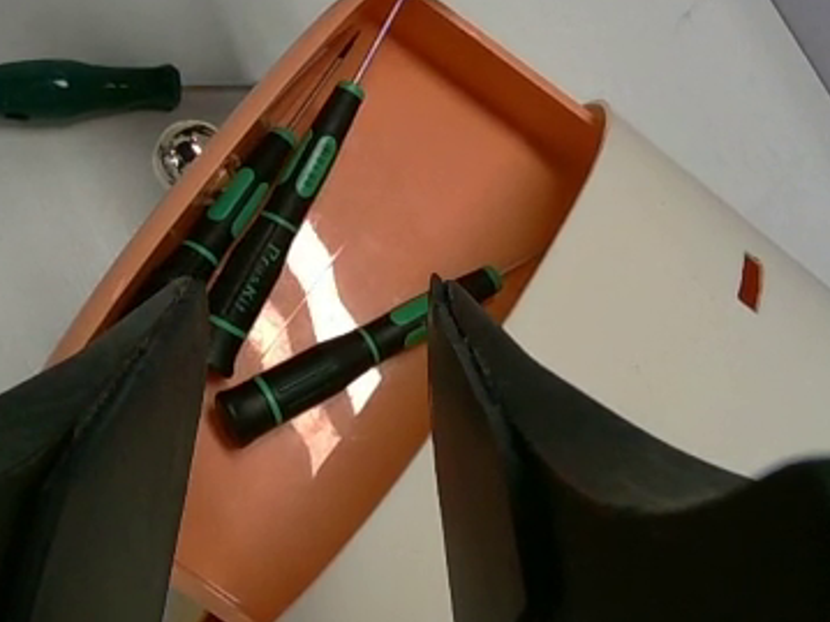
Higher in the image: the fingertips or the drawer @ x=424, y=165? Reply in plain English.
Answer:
The drawer @ x=424, y=165 is higher in the image.
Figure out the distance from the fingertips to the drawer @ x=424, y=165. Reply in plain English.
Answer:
The gap from the gripper tips to the drawer @ x=424, y=165 is around 16.0 centimetres.
